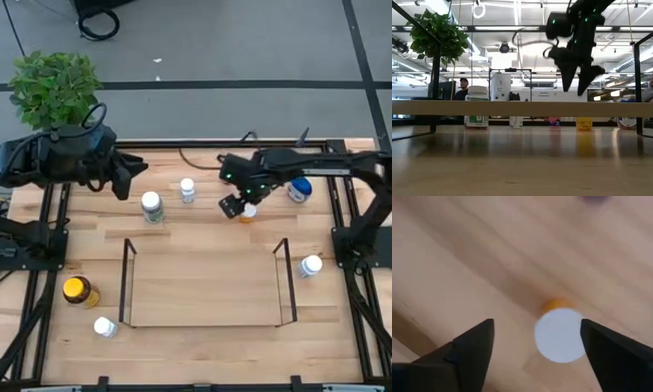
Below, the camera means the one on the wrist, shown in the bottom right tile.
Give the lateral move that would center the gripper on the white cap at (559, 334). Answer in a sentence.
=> Measured sideways from the fingers, the position of the white cap at (559, 334) is 1.9 cm right.
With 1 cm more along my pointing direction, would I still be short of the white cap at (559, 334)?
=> Yep
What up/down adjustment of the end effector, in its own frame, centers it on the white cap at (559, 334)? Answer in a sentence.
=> In the tool frame, the up-or-down offset from the tool line to the white cap at (559, 334) is 2.4 cm down.
